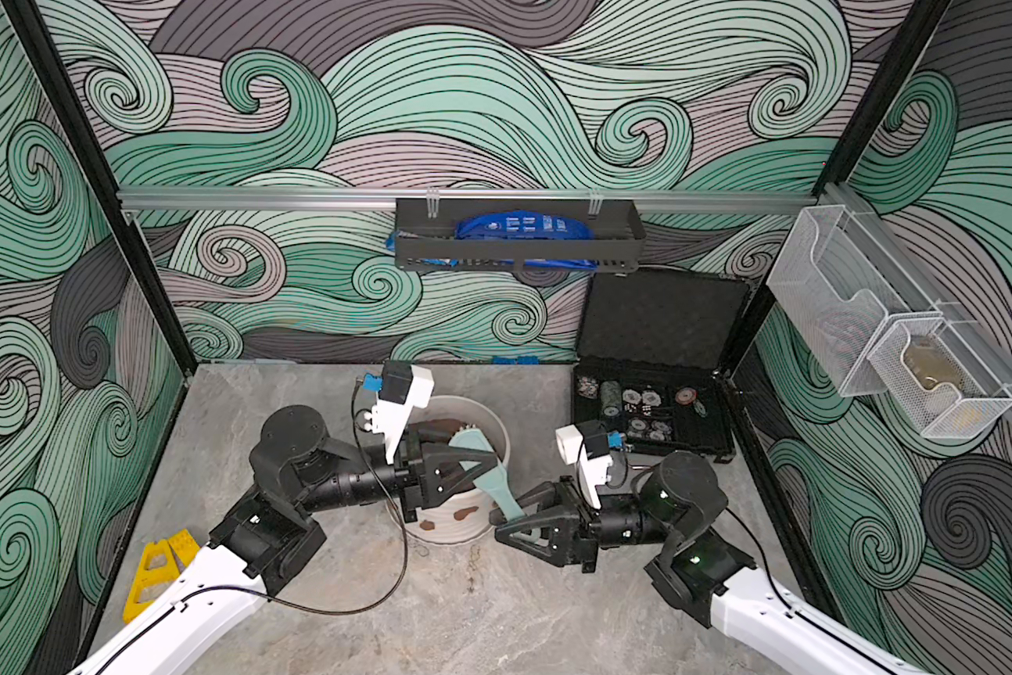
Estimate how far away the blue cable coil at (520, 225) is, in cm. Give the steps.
Edges: (453, 225), (587, 225)
Physical size: about 22.5 cm
Apparent size = 587 - 453 = 134 px
Focal length: about 570 px
Depth = focal length * physical size / apparent size = 570 * 22.5 / 134 = 95.7 cm
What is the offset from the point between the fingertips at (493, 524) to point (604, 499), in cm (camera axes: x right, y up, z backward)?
11.4, 3.1, 2.1
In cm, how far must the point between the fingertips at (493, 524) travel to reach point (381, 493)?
13.8
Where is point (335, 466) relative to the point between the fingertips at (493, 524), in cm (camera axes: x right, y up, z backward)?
-15.6, 7.1, 8.3
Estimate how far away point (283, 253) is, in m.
1.07
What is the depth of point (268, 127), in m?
0.90
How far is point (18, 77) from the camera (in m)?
0.77
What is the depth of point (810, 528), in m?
1.01
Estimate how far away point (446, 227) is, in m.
0.97
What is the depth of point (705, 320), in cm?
111.0
